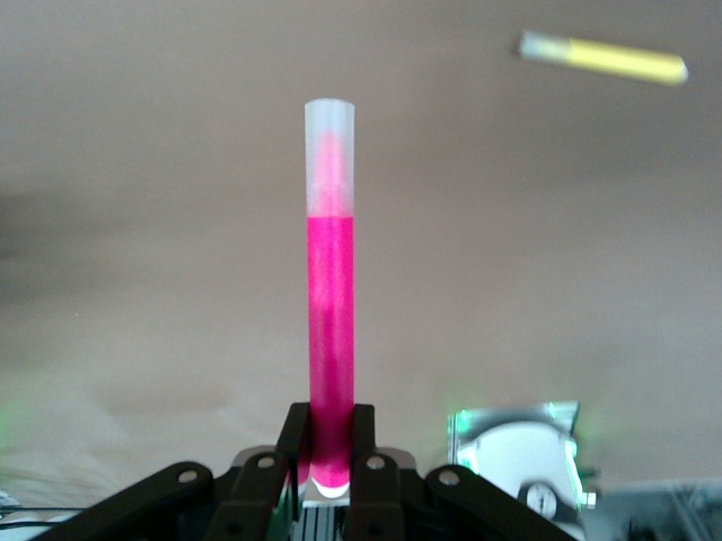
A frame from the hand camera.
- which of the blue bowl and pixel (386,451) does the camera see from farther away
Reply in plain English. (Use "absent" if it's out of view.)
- absent
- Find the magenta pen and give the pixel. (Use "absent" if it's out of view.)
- (329,304)
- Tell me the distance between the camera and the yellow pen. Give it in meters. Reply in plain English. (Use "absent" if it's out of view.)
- From the viewpoint of this photo, the yellow pen is 0.337 meters away.
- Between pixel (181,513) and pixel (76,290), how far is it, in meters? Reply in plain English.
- distance from pixel (76,290) to pixel (181,513) is roughly 0.488 meters
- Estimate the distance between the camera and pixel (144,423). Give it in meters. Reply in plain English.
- The distance from the camera to pixel (144,423) is 0.665 meters.
